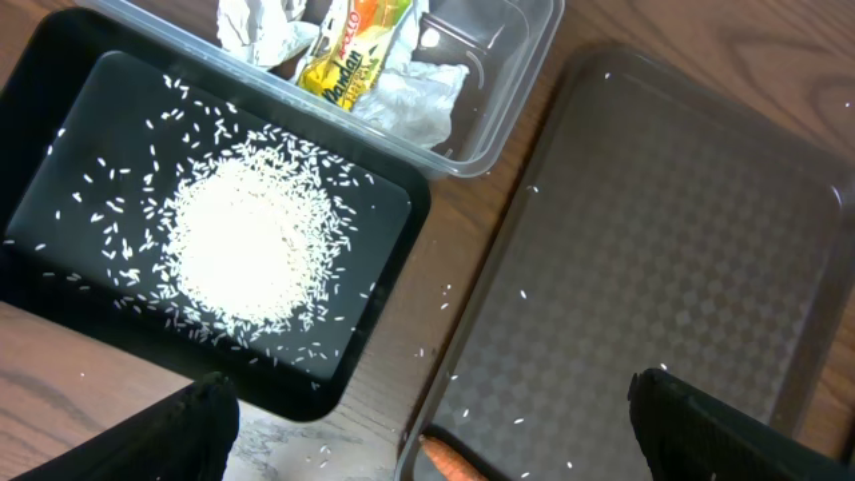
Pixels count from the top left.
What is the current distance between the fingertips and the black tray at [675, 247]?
About 34.0 cm
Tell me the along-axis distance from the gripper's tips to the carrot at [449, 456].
About 15.2 cm
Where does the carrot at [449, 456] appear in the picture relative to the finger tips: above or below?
Below
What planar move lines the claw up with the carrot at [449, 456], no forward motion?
Right 1.5 cm and down 21.9 cm
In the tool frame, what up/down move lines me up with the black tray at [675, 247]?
Down 9.3 cm
